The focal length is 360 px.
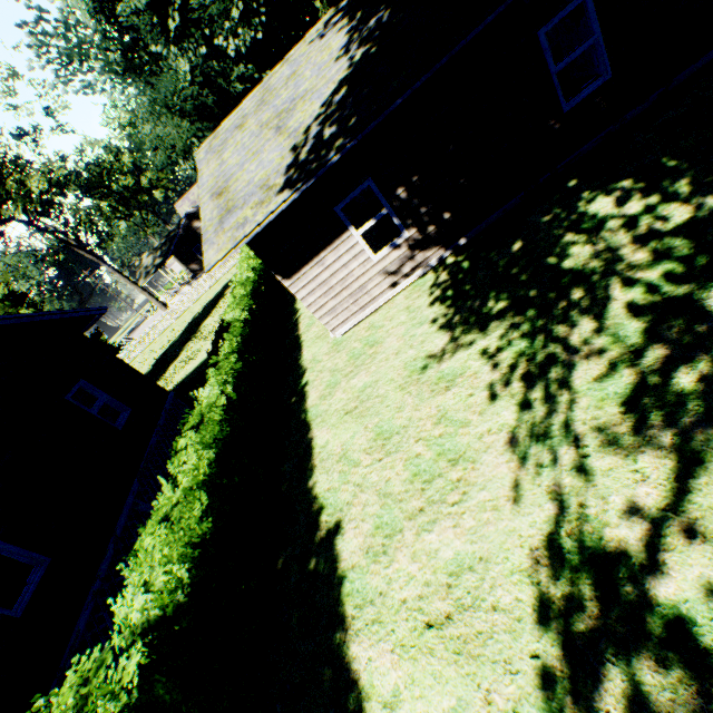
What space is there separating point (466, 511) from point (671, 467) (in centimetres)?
210

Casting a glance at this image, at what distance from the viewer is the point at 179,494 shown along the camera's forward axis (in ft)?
19.2

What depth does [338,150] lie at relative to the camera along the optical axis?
6281mm

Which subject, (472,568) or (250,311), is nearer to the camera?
(472,568)

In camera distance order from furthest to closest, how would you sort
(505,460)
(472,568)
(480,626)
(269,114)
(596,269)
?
1. (269,114)
2. (596,269)
3. (505,460)
4. (472,568)
5. (480,626)

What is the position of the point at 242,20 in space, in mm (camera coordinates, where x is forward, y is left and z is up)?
(14227, 4557, 13404)

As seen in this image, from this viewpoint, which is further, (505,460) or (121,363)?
(121,363)

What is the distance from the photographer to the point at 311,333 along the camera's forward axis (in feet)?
37.1

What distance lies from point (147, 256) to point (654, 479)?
53.0 m

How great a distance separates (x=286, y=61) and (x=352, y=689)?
545 inches

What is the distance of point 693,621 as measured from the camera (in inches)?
107

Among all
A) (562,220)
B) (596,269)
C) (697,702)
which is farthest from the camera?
(562,220)

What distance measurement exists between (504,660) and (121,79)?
24167 millimetres

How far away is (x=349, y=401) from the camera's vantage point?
24.7 feet

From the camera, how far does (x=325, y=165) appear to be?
6.47 metres

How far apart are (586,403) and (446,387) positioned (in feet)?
6.93

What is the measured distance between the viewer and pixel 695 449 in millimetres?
3379

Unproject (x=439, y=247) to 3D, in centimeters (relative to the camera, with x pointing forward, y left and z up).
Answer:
(879, -205, 268)

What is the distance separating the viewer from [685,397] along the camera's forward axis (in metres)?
3.71

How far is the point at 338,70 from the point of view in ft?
25.8

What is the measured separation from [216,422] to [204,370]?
9.52 ft

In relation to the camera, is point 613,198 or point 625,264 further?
point 613,198

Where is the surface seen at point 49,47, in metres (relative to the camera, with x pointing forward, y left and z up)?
(17.89, 15.40, 15.51)
